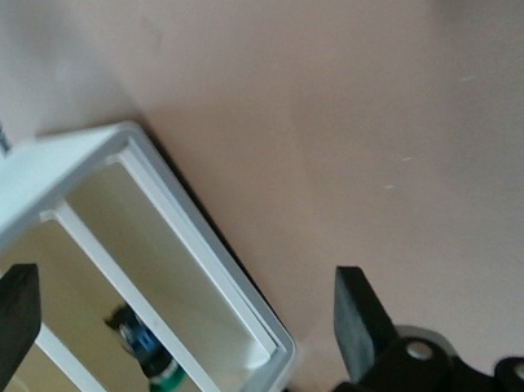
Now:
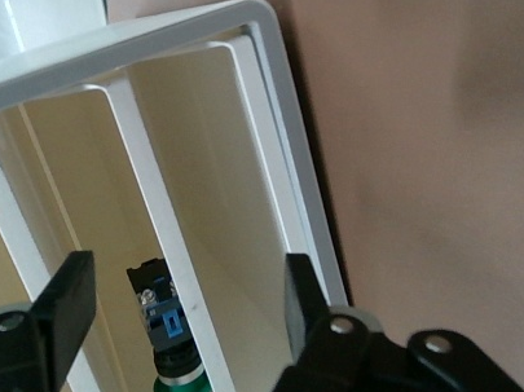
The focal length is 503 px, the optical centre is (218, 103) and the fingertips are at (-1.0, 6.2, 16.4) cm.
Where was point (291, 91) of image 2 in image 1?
[171, 175]
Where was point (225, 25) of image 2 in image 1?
[113, 145]
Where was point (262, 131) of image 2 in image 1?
[161, 204]
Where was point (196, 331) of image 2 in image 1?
[162, 339]
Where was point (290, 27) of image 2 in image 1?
[153, 133]
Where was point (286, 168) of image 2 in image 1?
[188, 226]
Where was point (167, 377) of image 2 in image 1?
[154, 376]
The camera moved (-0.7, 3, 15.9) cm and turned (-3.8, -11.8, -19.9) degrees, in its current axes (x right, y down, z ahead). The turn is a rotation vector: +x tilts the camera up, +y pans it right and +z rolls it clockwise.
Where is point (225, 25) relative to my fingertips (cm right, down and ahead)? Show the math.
Same point in image 1: (113, 145)
Lens distortion: small
Corrected for the turn = (113, 145) rotated by (3.8, 11.8, 19.9) degrees = (214, 92)
Shift in y = 92 - 25 = 67 px
Pixels from centre = 92 - 103 = -11 px
Depth = (focal length * move down - pixels from centre * move ahead) / shift = (503 * 3 - (-11) * 15.9) / 67 = (1509 - (-174.9)) / 67 = 1683.9 / 67 = 25.1 cm
Right of the camera = (x - centre x) * depth / focal length = (225 - 218) * 25.1 / 503 = 0.3 cm
Down from the camera = (y - centre y) * depth / focal length = (25 - 103) * 25.1 / 503 = -3.9 cm
From the fingertips = (right, down, depth) - fingertips = (0.3, -3.9, 25.1) - (-1.0, 6.2, 16.4) = (1.3, -10.1, 8.7) cm
Between the fingers? no
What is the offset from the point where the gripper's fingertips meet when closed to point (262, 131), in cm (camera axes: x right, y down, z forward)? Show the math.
Same point in image 1: (161, 204)
Lens distortion: small, but there's too little parallax to triangulate reliably
Estimated depth ≈ 27.2 cm
Right of the camera = (x - centre x) * depth / focal length = (262 - 218) * 27.2 / 503 = 2.4 cm
Down from the camera = (y - centre y) * depth / focal length = (131 - 103) * 27.2 / 503 = 1.5 cm
From the fingertips = (right, down, depth) - fingertips = (2.4, 1.5, 27.2) - (-1.0, 6.2, 16.4) = (3.4, -4.7, 10.8) cm
Between the fingers? no
